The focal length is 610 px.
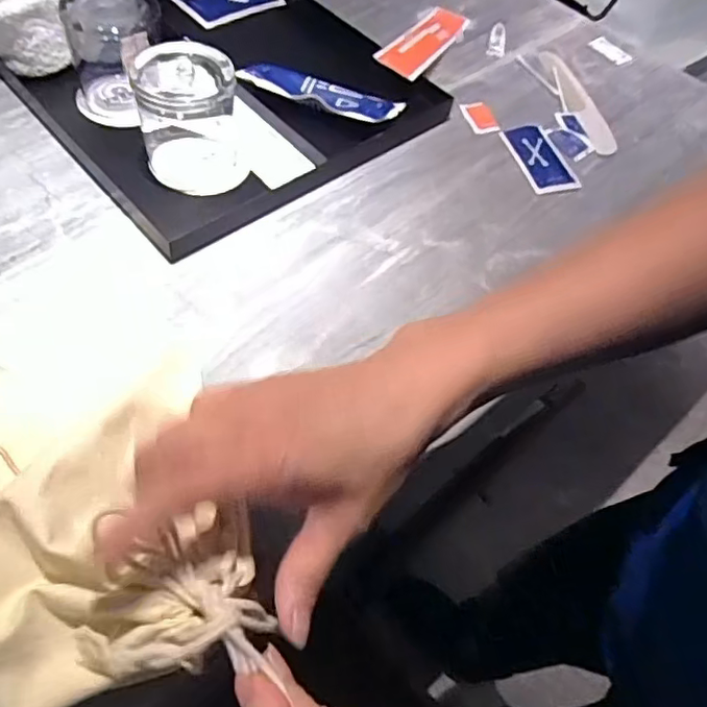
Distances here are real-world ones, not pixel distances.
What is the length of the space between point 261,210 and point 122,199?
11.1 centimetres

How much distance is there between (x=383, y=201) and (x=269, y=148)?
0.359 feet

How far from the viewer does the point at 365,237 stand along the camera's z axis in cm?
50.2

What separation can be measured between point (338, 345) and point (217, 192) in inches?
7.06

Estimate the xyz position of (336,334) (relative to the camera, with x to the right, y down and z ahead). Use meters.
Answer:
(-0.014, -0.014, 0.445)

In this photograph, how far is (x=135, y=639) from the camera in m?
0.25

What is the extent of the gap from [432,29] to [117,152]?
1.268ft

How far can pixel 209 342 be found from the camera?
0.43 meters

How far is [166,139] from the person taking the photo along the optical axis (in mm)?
505

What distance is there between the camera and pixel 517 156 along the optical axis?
1.942 ft

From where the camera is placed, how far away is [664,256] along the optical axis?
0.30m

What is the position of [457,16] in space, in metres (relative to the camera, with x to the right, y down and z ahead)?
(0.118, -0.393, 0.734)

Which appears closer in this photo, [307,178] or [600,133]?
[307,178]

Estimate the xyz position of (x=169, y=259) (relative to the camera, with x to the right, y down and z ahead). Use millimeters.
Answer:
(-140, -71, 456)

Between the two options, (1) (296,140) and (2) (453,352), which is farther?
(1) (296,140)

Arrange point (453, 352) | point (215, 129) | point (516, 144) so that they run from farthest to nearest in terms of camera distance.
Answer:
point (516, 144) > point (215, 129) > point (453, 352)

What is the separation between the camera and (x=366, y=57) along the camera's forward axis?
1.960 ft

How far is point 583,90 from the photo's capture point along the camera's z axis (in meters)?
0.67

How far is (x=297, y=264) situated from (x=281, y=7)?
39.2 cm

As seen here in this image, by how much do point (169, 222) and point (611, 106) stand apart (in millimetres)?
483

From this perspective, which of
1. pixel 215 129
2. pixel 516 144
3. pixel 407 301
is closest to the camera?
pixel 407 301

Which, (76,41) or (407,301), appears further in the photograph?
(76,41)

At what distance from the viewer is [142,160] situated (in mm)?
506
